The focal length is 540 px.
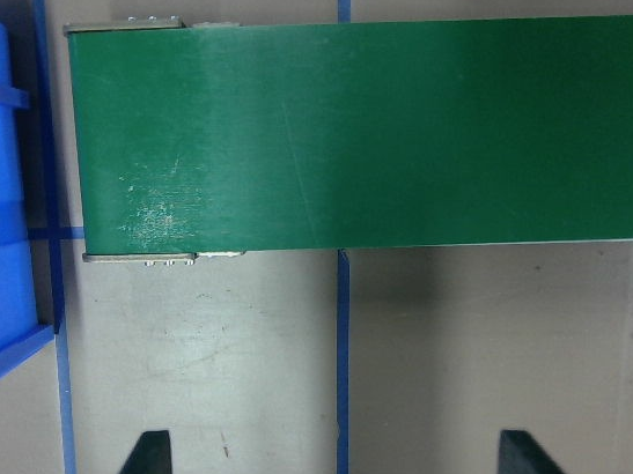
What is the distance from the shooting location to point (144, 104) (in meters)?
0.362

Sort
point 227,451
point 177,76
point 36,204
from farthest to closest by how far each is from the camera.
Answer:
point 227,451, point 36,204, point 177,76

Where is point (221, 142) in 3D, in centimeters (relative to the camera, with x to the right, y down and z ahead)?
(-6.5, -6.4, 36.6)

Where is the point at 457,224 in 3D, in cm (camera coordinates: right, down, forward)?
(9.7, -0.8, 37.5)

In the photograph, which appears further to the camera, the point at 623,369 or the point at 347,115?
the point at 623,369

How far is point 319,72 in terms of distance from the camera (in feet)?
1.189

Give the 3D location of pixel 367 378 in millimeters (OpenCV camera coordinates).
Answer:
(44, 122, 460)

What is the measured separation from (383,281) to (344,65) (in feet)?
0.590

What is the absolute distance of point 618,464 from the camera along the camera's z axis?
474mm

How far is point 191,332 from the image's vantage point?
0.452 metres

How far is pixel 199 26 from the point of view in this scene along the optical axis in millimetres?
357

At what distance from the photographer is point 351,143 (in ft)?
1.208

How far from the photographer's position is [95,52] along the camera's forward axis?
0.356 m

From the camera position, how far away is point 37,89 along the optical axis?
425mm

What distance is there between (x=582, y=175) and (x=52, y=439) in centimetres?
47.6

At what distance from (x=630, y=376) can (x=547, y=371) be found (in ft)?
0.233

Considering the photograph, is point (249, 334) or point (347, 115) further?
point (249, 334)

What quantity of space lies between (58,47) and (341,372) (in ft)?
1.155

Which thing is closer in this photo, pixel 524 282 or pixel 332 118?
pixel 332 118

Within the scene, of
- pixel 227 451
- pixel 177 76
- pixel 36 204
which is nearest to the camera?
pixel 177 76

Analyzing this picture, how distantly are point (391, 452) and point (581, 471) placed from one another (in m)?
0.168

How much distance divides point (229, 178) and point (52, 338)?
0.221 m

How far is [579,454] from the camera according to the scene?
1.550ft
